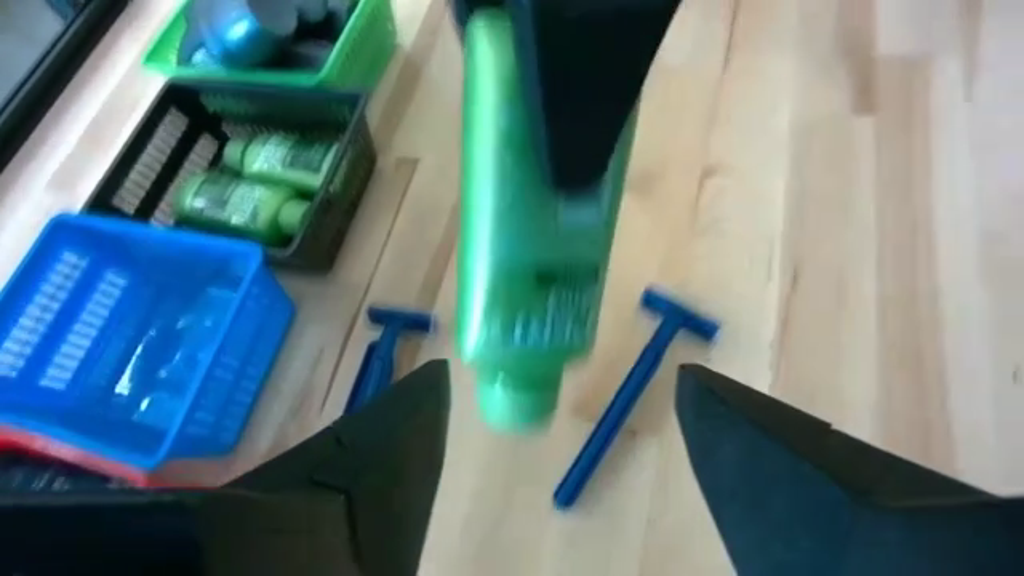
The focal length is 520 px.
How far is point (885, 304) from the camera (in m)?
0.257
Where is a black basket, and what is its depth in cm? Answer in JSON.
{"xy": [200, 114], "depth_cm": 35.5}
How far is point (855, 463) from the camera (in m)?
0.064
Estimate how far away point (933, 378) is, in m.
0.239
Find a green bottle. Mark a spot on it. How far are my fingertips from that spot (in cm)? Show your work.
Where the fingertips would meet: pixel (564, 383), depth ~ 11.0 cm
Green bottle: pixel (538, 231), depth ~ 10.8 cm
Forward = object depth - fingertip depth = 10.8 - 11.0 = -0.2 cm
Right of the fingertips ~ -0.6 cm
Down from the fingertips ~ -3.2 cm
Total distance = sqrt(forward**2 + right**2 + down**2) = sqrt((-0.2)**2 + (-0.6)**2 + (-3.2)**2) = 3.3 cm
